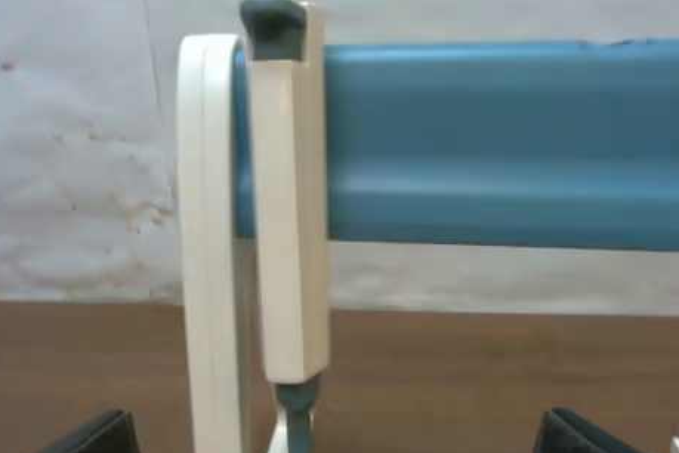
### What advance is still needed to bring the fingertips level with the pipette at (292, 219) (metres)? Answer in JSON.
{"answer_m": 0.070}

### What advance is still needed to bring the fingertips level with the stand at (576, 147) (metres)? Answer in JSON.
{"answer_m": 0.086}

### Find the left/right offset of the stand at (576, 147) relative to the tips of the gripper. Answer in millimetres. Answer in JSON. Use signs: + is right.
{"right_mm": 77}

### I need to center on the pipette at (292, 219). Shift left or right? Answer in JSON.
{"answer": "left"}

